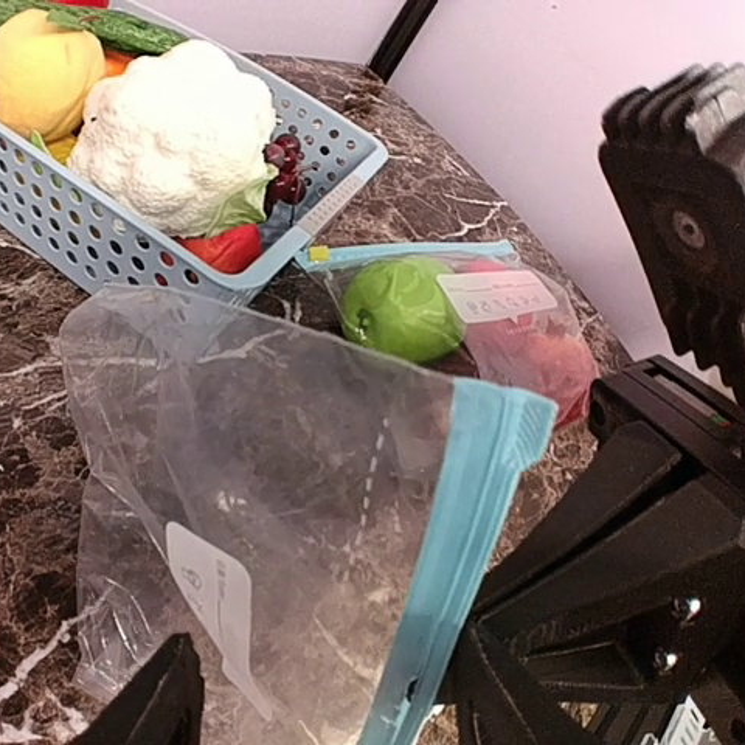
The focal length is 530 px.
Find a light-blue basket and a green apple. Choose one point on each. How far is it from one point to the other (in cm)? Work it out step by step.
Light-blue basket: at (70, 224), depth ≈ 24.8 cm
Green apple: at (398, 311), depth ≈ 29.8 cm
Offset in the image plane ≈ 17.8 cm
Depth offset = 29.8 − 24.8 = 5.0 cm
Total distance = √(offset in the image plane² + depth offset²) = √(17.8² + 5.0²) = 18.5 cm
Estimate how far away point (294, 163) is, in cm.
35.3
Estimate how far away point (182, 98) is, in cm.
20.7
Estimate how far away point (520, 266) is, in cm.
36.1
